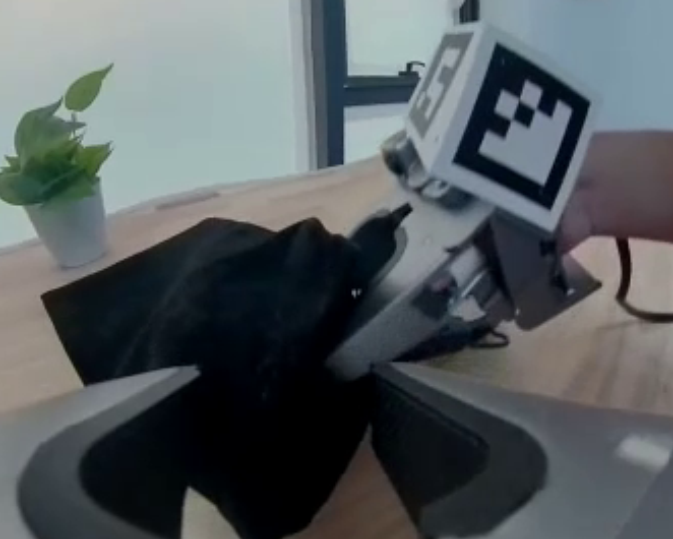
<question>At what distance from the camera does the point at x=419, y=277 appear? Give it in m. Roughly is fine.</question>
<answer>0.14 metres, roughly.</answer>
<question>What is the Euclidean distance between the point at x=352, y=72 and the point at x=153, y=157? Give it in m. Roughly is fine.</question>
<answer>Best guess: 0.74 metres.</answer>
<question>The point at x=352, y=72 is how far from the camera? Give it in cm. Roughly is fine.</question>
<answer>About 95 centimetres.</answer>
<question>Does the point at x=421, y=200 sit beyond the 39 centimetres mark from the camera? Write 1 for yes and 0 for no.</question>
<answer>0</answer>
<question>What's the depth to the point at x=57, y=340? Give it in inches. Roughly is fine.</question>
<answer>9 inches or so.</answer>
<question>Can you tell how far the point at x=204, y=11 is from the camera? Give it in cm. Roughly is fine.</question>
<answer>Its depth is about 60 centimetres.</answer>
